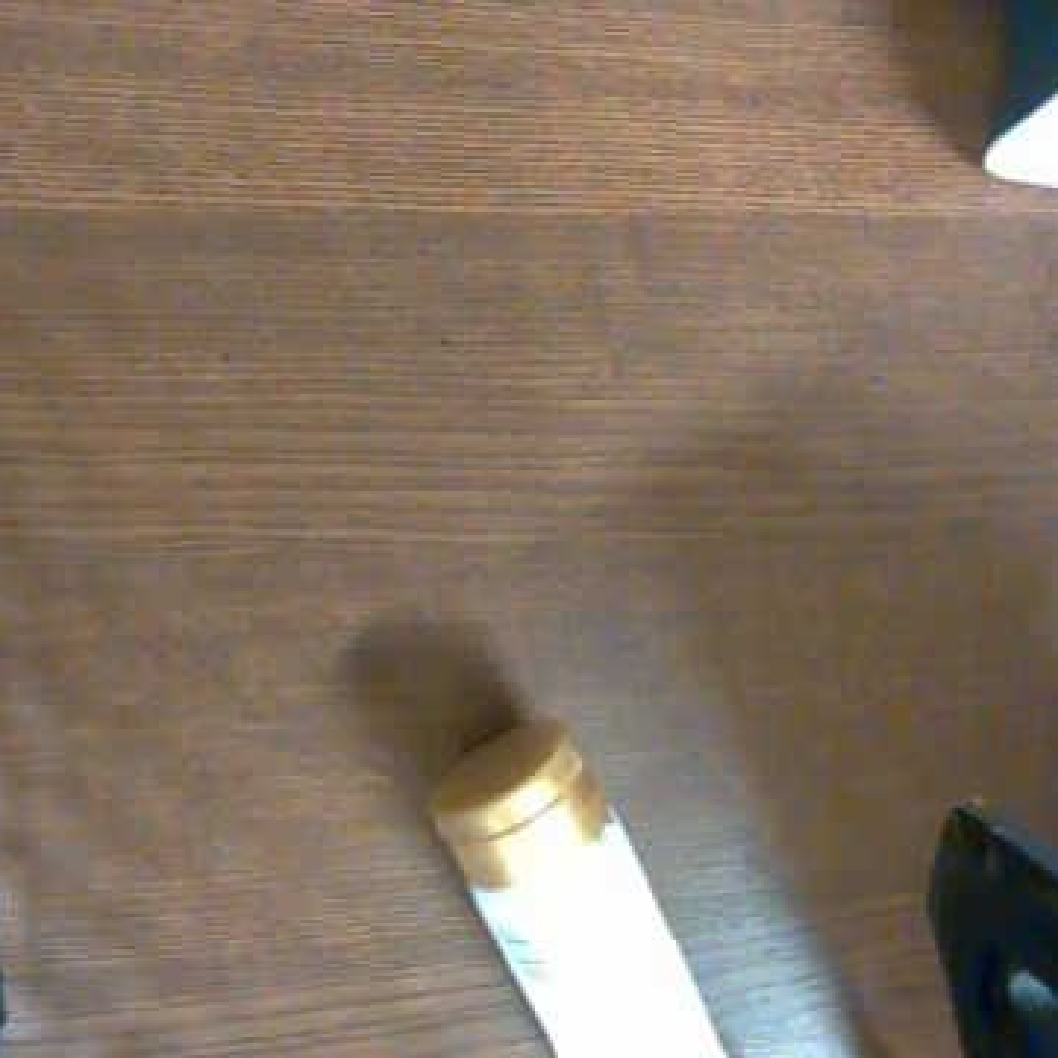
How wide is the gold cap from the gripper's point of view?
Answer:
4.4 cm
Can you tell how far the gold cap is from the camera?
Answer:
26.2 cm
